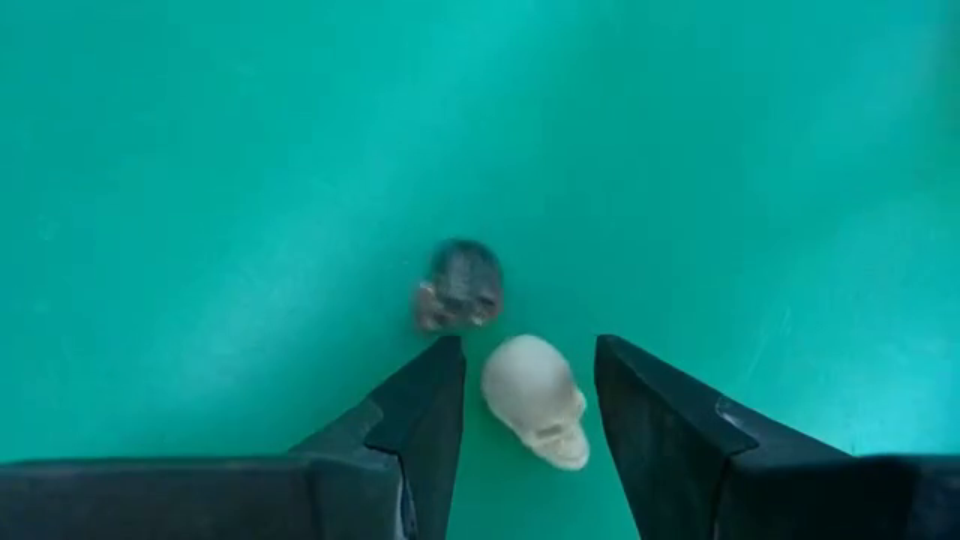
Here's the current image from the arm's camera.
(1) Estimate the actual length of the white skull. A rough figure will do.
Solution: 3 cm
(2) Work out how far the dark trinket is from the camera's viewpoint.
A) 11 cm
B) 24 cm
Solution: A
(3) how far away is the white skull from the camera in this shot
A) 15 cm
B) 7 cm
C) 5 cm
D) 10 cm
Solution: D
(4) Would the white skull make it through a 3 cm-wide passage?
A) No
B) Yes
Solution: B
